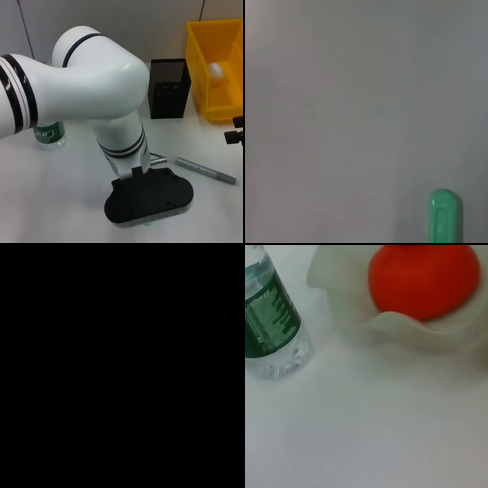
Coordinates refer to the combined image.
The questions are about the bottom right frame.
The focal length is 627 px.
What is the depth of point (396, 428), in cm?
41.0
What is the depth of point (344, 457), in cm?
40.9
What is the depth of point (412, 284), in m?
0.459
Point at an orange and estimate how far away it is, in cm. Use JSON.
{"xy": [423, 267], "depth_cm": 45.7}
